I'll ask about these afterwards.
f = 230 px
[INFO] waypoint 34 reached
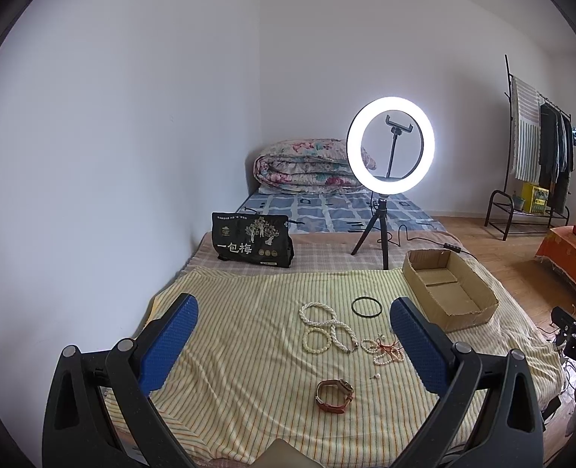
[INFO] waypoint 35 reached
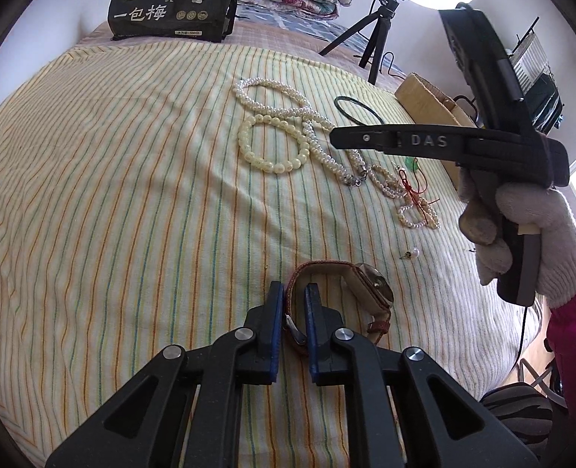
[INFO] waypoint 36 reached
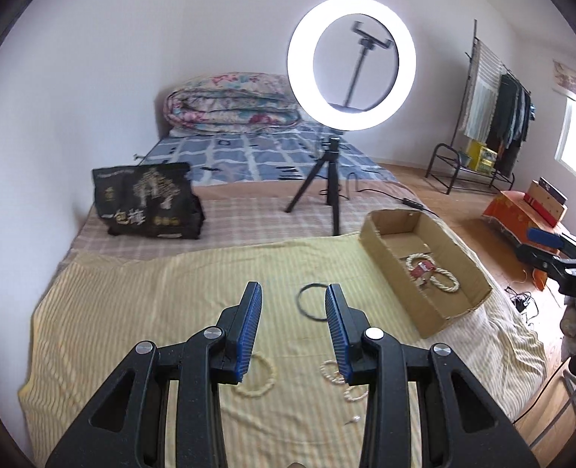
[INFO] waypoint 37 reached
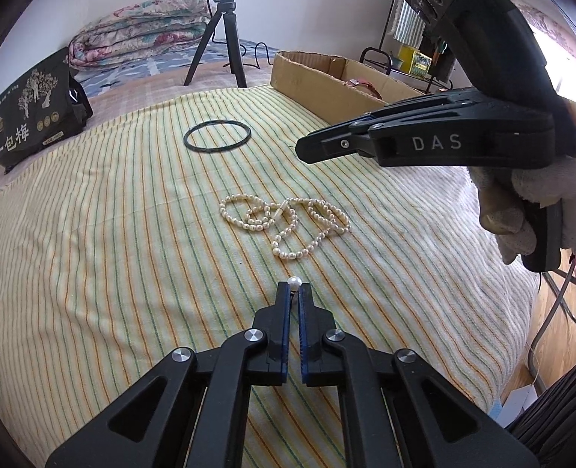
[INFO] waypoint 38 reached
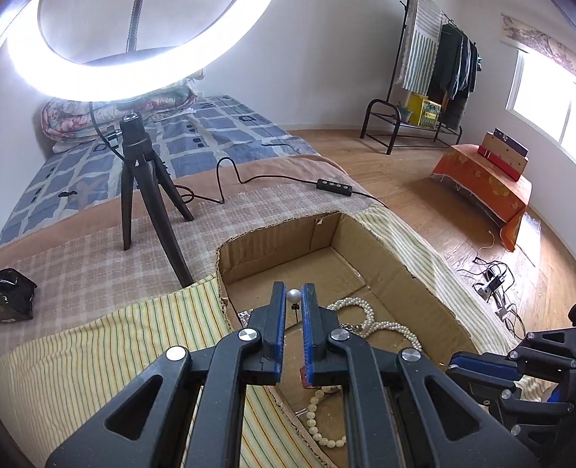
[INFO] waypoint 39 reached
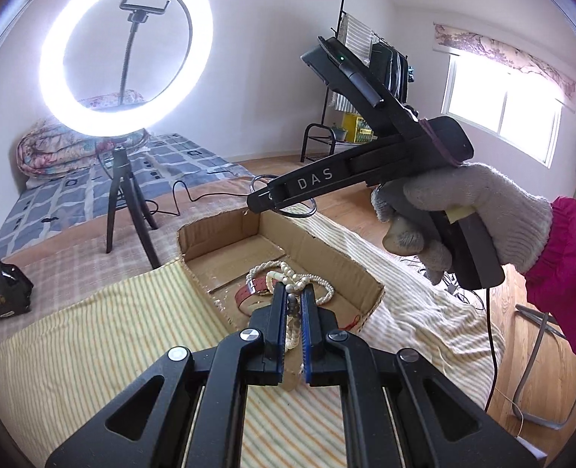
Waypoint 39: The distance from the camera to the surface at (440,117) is 9.4 centimetres.
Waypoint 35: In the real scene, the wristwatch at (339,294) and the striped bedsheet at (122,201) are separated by 13.8 centimetres, point to point.
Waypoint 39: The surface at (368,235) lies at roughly 112.9 centimetres from the camera.
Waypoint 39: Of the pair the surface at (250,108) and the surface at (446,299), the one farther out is the surface at (250,108).
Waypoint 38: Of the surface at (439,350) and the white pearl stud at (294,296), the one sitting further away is the surface at (439,350).
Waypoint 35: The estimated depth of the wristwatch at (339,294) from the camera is 12.7 centimetres.
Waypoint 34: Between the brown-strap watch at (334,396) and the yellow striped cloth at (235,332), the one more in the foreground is the brown-strap watch.
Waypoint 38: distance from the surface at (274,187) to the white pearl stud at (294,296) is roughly 30.9 centimetres
